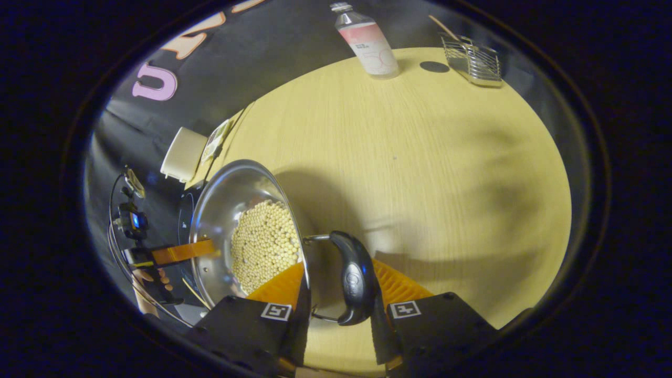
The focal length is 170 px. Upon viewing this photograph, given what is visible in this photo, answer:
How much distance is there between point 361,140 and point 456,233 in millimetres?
155

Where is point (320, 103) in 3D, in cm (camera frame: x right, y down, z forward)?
(-2.8, -17.7, 25.5)

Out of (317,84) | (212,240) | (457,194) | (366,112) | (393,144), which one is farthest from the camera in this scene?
(317,84)

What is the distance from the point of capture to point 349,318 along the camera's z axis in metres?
0.076

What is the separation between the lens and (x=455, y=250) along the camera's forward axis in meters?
0.113

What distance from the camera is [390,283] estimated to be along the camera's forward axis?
91 mm

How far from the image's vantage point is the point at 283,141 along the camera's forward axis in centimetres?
26.7

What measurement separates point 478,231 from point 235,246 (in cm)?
33.1

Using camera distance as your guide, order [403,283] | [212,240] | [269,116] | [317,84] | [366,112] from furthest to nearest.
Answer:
[269,116]
[317,84]
[212,240]
[366,112]
[403,283]

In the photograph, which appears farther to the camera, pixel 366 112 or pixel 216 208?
pixel 216 208

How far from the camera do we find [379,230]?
0.153 m

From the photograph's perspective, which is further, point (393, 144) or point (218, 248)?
point (218, 248)

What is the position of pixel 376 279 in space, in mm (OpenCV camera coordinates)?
(25, 62, 92)

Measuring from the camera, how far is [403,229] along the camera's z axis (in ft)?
0.469

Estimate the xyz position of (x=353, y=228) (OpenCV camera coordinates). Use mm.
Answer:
(17, 40, 166)

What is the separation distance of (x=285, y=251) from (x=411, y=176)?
17.1 cm

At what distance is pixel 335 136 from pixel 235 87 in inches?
16.47

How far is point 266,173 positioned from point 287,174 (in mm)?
83

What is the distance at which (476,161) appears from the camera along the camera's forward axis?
4.82 inches

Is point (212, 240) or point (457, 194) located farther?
point (212, 240)

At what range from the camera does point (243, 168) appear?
0.187 m

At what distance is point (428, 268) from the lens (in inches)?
4.74

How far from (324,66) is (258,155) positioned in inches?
12.06
